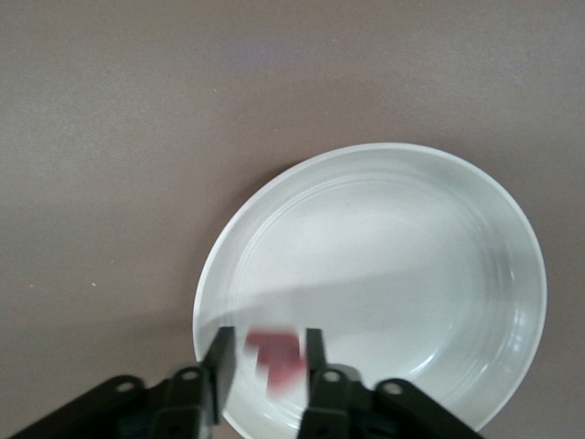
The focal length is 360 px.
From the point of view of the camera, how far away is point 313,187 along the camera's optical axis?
188 mm

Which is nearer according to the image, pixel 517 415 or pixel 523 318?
pixel 523 318

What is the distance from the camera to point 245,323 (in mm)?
203

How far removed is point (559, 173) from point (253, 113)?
18.5 centimetres

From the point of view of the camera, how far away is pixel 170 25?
17.7 centimetres

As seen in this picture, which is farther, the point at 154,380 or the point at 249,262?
the point at 154,380

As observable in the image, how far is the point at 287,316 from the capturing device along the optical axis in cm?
20.9

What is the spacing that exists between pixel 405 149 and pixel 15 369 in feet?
0.83

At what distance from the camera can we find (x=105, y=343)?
0.21 metres

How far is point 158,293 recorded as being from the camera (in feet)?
0.67

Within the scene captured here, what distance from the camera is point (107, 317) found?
8.07 inches

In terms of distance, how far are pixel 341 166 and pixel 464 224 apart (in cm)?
8.1

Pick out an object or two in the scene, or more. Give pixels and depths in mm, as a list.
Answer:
- beige plate (384, 247): 206 mm

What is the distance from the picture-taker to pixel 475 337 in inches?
8.59

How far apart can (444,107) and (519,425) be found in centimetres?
22.5

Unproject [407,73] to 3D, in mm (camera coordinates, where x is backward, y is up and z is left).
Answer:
(-192, 80, -61)

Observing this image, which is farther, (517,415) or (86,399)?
(517,415)

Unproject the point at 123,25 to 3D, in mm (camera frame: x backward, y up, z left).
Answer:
(-175, 98, 85)
